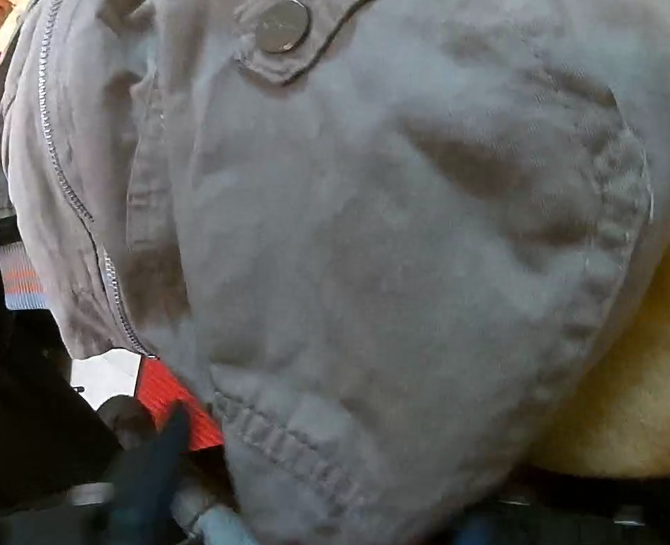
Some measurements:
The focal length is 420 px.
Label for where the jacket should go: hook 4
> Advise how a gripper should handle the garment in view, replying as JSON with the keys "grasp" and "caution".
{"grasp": "pinch a fold of the fabric", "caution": "avoid catching the metal fastenings"}
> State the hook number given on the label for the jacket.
The jacket should go on hook 4.
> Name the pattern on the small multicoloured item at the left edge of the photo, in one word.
Striped
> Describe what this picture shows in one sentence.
A close-up of a greyish-brown garment fills most of the view, with a yellowish surface to the right and dark, red and white items partly visible at the lower left.
> What's the camera depth reading for the zipper at pixel (44, 89)?
123 millimetres
